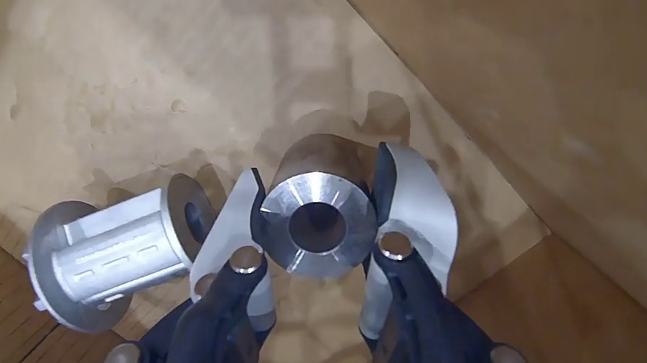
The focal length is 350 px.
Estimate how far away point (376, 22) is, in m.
0.126
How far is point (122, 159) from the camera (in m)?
0.161
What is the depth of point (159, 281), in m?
0.138
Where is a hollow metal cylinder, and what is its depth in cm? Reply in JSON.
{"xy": [317, 227], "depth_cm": 11.0}
